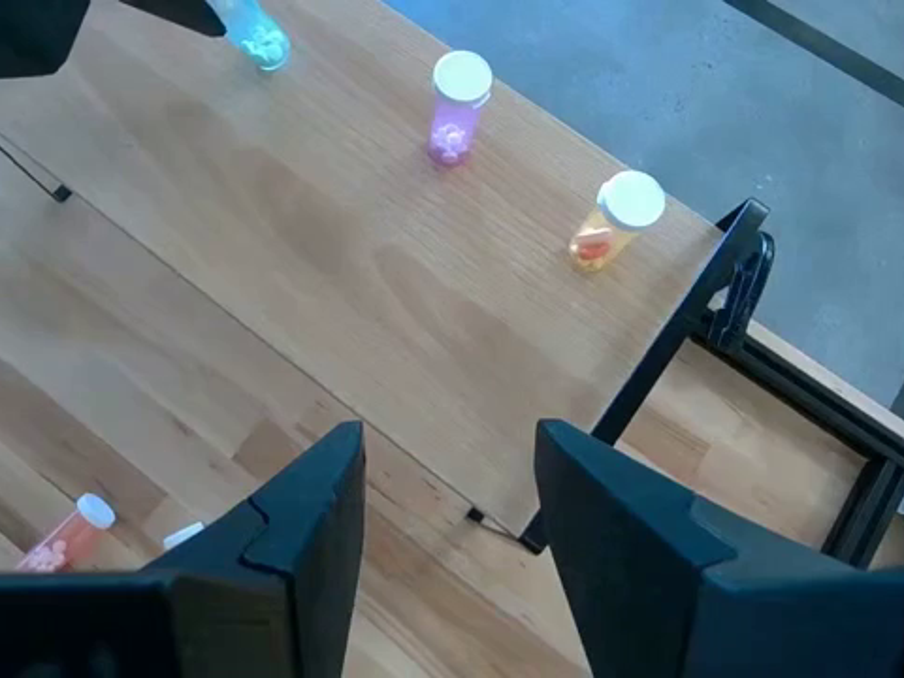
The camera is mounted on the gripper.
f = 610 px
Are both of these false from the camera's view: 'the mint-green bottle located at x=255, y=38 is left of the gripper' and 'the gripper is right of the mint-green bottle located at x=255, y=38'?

No.

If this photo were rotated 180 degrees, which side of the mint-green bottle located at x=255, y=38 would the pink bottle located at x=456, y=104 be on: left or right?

Left.

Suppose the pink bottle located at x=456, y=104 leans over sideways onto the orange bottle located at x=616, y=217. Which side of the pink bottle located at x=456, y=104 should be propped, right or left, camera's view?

Right.

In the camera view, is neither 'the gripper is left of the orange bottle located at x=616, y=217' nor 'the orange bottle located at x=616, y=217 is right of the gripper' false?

Yes.

